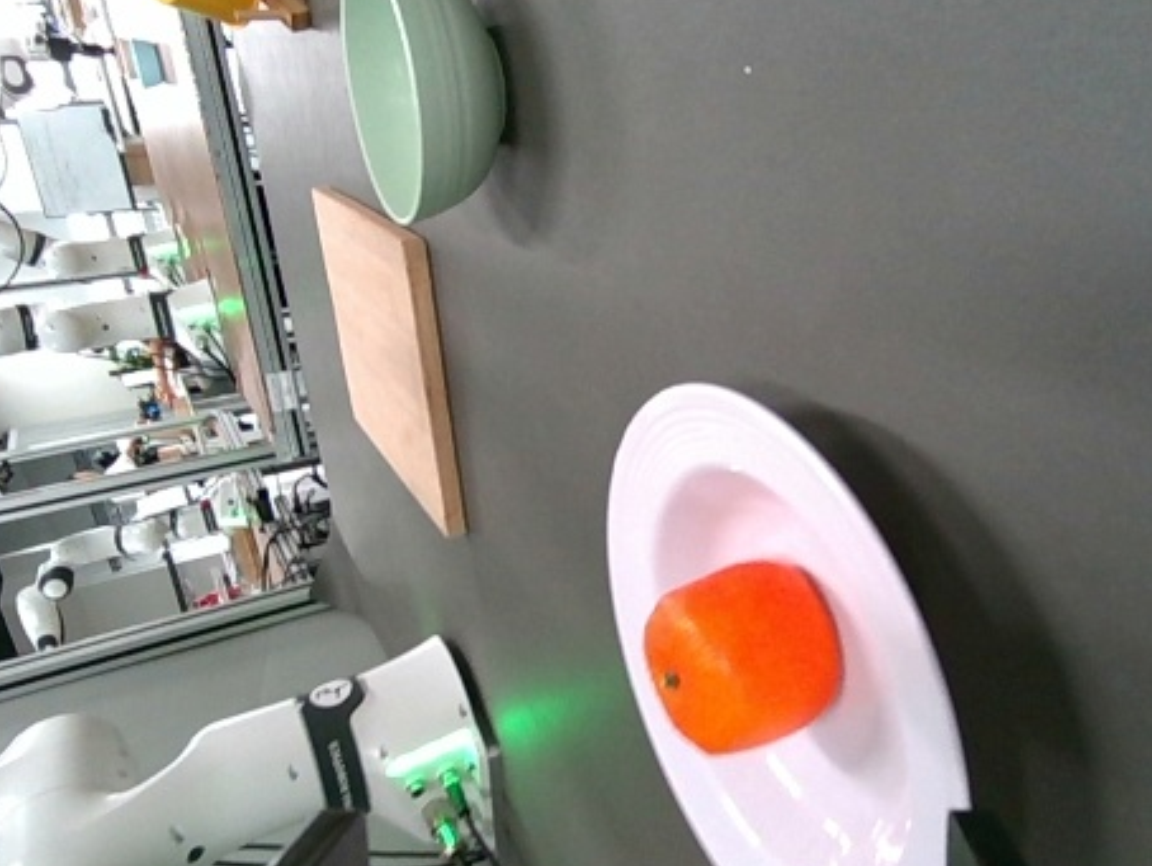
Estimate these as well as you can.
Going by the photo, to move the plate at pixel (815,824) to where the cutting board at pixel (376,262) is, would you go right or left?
left
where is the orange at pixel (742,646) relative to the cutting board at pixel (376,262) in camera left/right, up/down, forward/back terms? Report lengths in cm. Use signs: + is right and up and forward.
(27, -23, -45)
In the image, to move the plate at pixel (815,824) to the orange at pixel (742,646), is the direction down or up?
up
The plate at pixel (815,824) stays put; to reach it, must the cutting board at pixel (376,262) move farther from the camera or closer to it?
closer
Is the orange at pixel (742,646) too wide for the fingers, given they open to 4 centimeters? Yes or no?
Yes
